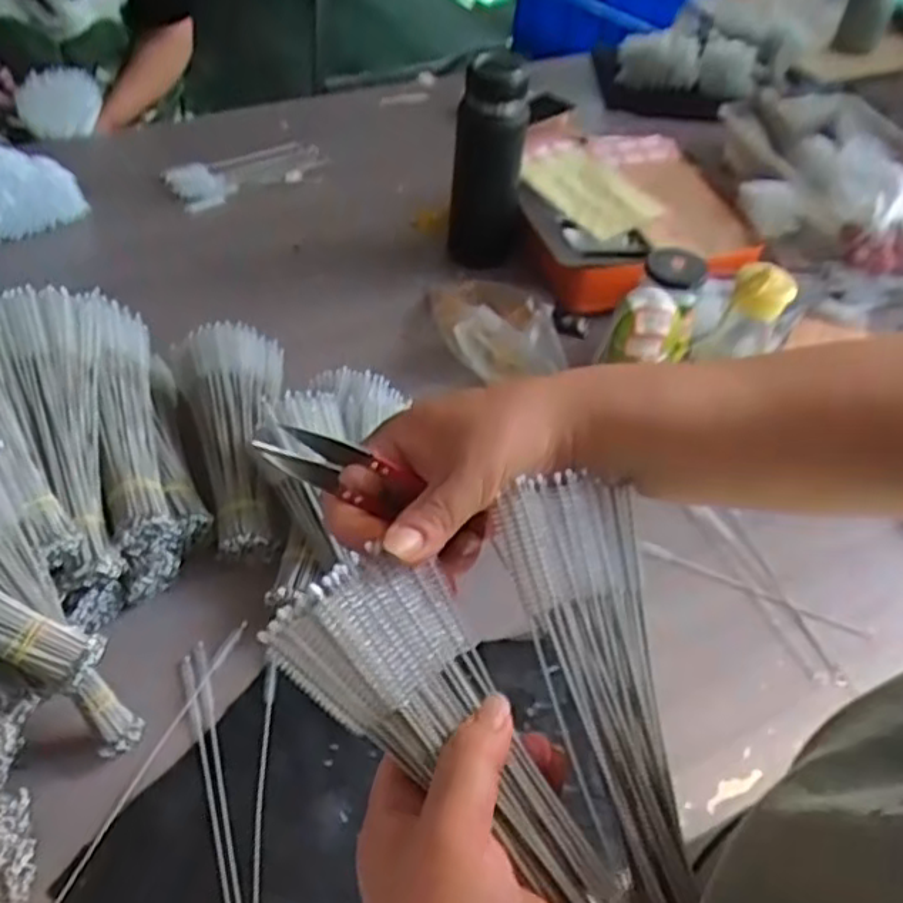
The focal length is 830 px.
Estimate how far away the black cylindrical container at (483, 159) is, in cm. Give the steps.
Edge pixels: (498, 49), (481, 268)
Actual size ≈ 25.4 cm
Size in the image = √((498 − 481)² + (268 − 49)²) = 220 px
Distance from the camera = focal length × actual size / size in the image = 830 × 25.4 / 220 = 95.8 cm
